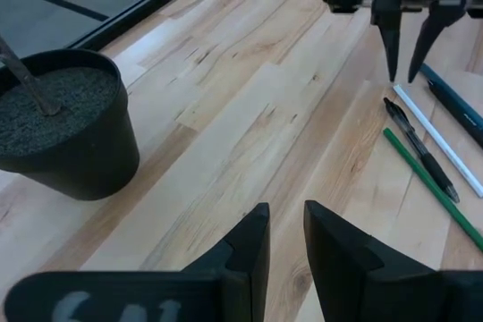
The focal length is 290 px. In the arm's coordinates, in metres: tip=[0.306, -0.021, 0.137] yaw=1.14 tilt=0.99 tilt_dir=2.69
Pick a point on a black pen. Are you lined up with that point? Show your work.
Black pen: pixel (395, 112)
Where the gripper would land if lowered straight down: (266, 301)
Gap right in the image: about 0.152 m
Gap up in the image: about 0.198 m
Image right, in the arm's axes = (cos(yaw), sin(yaw)) = (cos(1.14), sin(1.14)) = (0.418, 0.909)
Image up, in the arm's axes = (-sin(yaw), cos(yaw)) = (-0.909, 0.418)
Move = gap right * image right + gap up * image up = 0.152 * (0.418, 0.909) + 0.198 * (-0.909, 0.418) = (-0.116, 0.221) m
Goal = tip + move = (0.306, -0.021) + (-0.116, 0.221) = (0.190, 0.200) m
Distance to move = sqrt((-0.116)^2 + 0.221^2) = 0.250 m
Lined up (within 0.02 m)? 0.250 >= 0.02, so no
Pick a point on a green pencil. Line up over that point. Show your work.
Green pencil: pixel (481, 242)
Where the gripper would land if lowered straight down: (266, 301)
Gap right in the image: about 0.187 m
Gap up in the image: about 0.044 m
Image right, in the arm's axes = (cos(yaw), sin(yaw)) = (cos(1.14), sin(1.14)) = (0.418, 0.909)
Image up, in the arm's axes = (-sin(yaw), cos(yaw)) = (-0.909, 0.418)
Move = gap right * image right + gap up * image up = 0.187 * (0.418, 0.909) + 0.044 * (-0.909, 0.418) = (0.038, 0.188) m
Goal = tip + move = (0.306, -0.021) + (0.038, 0.188) = (0.344, 0.167) m
Distance to move = sqrt(0.038^2 + 0.188^2) = 0.192 m
Lined up before moving (within 0.02 m)? 0.192 >= 0.02, so no
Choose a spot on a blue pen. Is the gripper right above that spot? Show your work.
Blue pen: pixel (469, 112)
Where the gripper would land if lowered straight down: (266, 301)
Gap right in the image: about 0.234 m
Gap up in the image: about 0.193 m
Image right, in the arm's axes = (cos(yaw), sin(yaw)) = (cos(1.14), sin(1.14)) = (0.418, 0.909)
Image up, in the arm's axes = (-sin(yaw), cos(yaw)) = (-0.909, 0.418)
Move = gap right * image right + gap up * image up = 0.234 * (0.418, 0.909) + 0.193 * (-0.909, 0.418) = (-0.078, 0.293) m
Goal = tip + move = (0.306, -0.021) + (-0.078, 0.293) = (0.228, 0.272) m
Distance to move = sqrt((-0.078)^2 + 0.293^2) = 0.303 m
Lined up (within 0.02 m)? 0.303 >= 0.02, so no
